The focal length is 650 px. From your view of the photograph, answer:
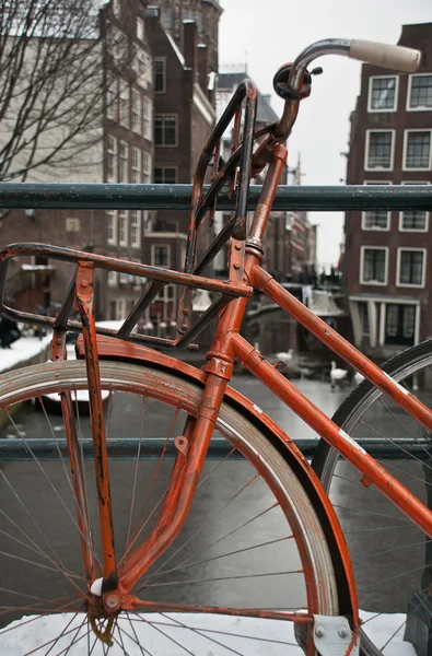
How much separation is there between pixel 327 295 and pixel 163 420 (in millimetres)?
14404

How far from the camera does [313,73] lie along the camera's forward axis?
3.52 feet

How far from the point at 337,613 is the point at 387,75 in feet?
87.5

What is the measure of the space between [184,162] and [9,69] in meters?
18.1

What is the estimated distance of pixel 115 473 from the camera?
14398 mm

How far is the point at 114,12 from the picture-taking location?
12.9m

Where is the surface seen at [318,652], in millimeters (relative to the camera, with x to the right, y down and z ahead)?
(165, 521, 1043)

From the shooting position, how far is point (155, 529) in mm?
1018

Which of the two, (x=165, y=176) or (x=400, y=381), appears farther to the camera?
(x=165, y=176)

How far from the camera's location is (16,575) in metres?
11.4

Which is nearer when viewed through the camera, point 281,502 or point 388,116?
point 281,502

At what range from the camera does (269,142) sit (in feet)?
3.67

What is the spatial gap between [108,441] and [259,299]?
39909mm

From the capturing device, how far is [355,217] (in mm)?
26344

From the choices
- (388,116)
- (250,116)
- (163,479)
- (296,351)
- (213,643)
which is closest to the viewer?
(250,116)

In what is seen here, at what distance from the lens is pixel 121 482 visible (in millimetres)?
15148

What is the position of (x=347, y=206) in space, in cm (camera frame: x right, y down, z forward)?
(29, -27, 143)

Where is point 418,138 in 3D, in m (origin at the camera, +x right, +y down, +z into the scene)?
(7.86, -7.37, 25.20)

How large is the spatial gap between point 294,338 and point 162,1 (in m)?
24.6

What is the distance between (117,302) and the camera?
77.5 feet

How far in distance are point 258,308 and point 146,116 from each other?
1766 cm

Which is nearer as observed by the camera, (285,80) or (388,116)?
(285,80)

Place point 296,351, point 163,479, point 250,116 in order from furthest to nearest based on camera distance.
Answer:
1. point 296,351
2. point 163,479
3. point 250,116
